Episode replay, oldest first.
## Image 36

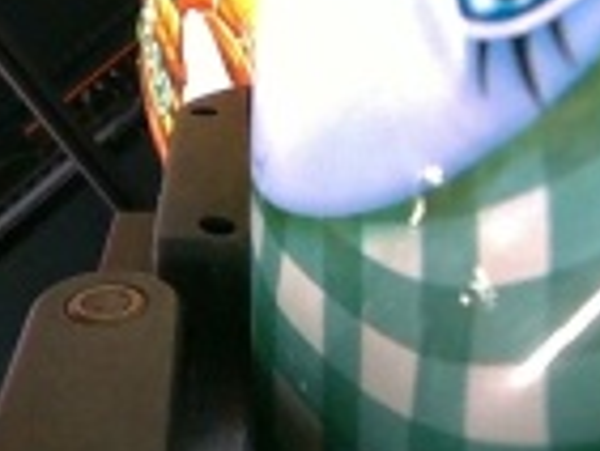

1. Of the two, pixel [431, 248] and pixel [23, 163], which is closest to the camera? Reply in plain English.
Pixel [431, 248] sits closer.
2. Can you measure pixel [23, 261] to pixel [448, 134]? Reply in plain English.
About 161.0 cm, straight-line.
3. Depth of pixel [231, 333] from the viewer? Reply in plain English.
The depth is 9.6 cm.
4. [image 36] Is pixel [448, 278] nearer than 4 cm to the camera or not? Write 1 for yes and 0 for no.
0
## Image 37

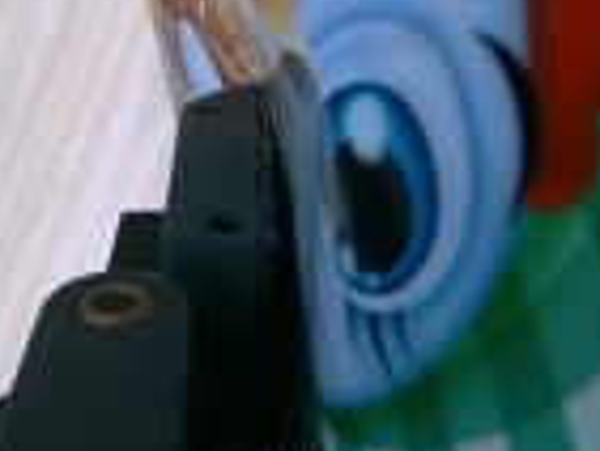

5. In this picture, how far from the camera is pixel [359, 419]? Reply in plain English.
Estimated at 7.3 cm.
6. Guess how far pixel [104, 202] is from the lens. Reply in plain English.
17.2 cm.
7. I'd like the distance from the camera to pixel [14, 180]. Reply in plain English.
Estimated at 18.1 cm.
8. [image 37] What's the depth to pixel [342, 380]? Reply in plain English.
About 7.5 cm.
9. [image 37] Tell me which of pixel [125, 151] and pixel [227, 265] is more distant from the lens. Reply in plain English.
Pixel [125, 151] is the more distant one.
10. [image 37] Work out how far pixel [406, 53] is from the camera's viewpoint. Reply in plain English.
It's roughly 6.3 cm from the lens.
